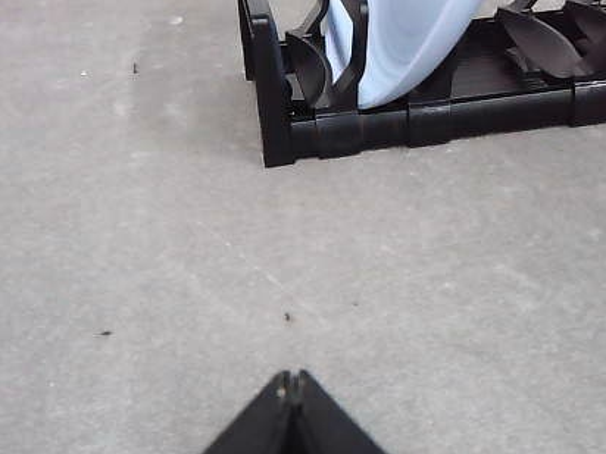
**Hey, which is nearer the camera, the spot at (177,254) or the spot at (66,144)?**
The spot at (177,254).

**Of the two, the spot at (181,100) and the spot at (397,81), which one is farther back?**
The spot at (181,100).

**Estimate the depth separation of the spot at (409,74) relative to the spot at (147,397). [cm]**
9.3 cm.

